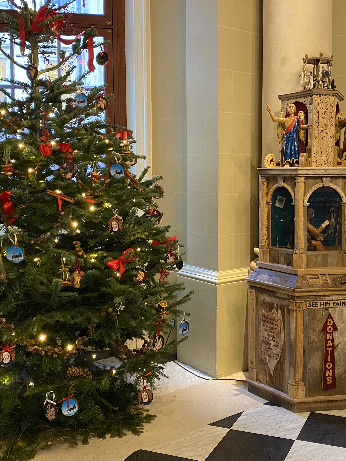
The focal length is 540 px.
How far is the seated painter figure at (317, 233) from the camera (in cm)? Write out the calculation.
Opposite edges: (314, 209), (312, 250)
True size ≈ 24.6 cm
Size in the image = sqrt((314 - 312)^2 + (250 - 209)^2) = 41 px
Depth = focal length * true size / size in the image = 540 * 24.6 / 41 = 324.0 cm
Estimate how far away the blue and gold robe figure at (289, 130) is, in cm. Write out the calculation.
Opposite edges: (268, 104), (284, 166)
True size ≈ 37.6 cm
Size in the image = sqrt((284 - 268)^2 + (166 - 104)^2) = 64 px
Depth = focal length * true size / size in the image = 540 * 37.6 / 64 = 317.2 cm
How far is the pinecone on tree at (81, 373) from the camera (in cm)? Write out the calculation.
Opposite edges: (66, 372), (92, 373)
True size ≈ 13.0 cm
Size in the image = sqrt((92 - 66)^2 + (373 - 372)^2) = 26 px
Depth = focal length * true size / size in the image = 540 * 13.0 / 26 = 270.0 cm
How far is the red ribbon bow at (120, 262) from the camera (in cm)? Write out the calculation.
Opposite edges: (111, 269), (133, 248)
True size ≈ 15.0 cm
Size in the image = sqrt((133 - 111)^2 + (269 - 248)^2) = 30 px
Depth = focal length * true size / size in the image = 540 * 15.0 / 30 = 270.0 cm
